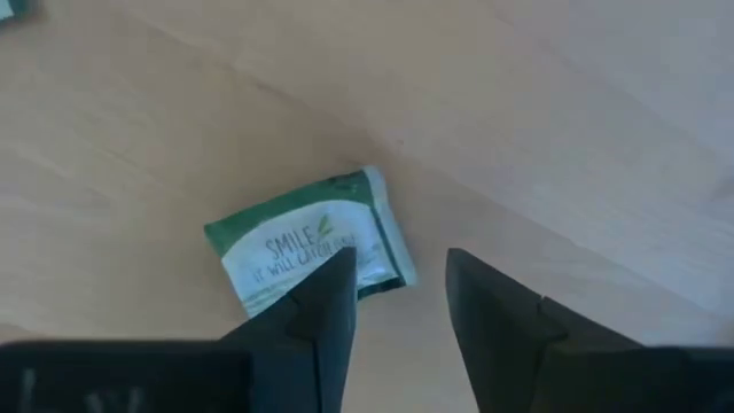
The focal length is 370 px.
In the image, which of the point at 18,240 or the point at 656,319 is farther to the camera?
the point at 656,319

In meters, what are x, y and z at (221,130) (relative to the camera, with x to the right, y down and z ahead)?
(-0.038, -0.020, 0.099)

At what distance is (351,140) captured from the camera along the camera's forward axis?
10.3 cm

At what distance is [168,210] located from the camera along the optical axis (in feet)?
0.336

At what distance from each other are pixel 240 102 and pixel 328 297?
5.8cm

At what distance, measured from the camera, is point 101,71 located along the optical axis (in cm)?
9.4

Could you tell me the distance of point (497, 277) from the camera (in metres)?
0.081

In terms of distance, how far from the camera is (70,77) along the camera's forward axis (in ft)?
0.308

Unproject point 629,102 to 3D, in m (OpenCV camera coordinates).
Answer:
(0.076, -0.030, 0.107)

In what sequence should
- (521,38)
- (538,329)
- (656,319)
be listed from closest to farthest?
(538,329), (521,38), (656,319)

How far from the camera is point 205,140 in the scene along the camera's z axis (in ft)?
0.327

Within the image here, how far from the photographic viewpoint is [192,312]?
0.109m

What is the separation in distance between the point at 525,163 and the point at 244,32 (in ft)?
0.278

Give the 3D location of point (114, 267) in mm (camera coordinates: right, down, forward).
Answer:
(-71, 17, 104)

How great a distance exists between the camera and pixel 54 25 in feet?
0.299

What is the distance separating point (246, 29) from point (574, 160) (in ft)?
0.321

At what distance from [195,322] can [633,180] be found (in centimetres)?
13.8

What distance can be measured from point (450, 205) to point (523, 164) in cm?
2.4

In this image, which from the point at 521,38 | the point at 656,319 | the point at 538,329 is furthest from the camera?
the point at 656,319

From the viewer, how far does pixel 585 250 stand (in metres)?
0.115

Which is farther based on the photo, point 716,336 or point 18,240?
point 716,336

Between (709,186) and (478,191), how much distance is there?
7.3 cm
